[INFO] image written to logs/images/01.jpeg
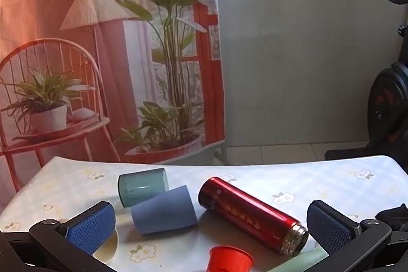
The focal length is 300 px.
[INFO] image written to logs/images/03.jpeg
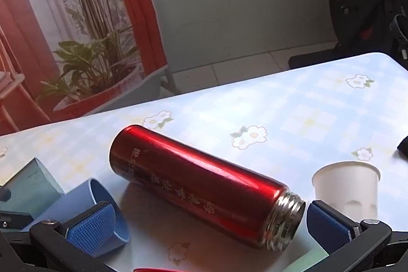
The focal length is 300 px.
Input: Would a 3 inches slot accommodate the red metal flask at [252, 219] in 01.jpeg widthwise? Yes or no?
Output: yes
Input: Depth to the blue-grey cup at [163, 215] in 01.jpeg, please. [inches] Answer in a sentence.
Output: The blue-grey cup at [163, 215] in 01.jpeg sits about 18.3 inches away.
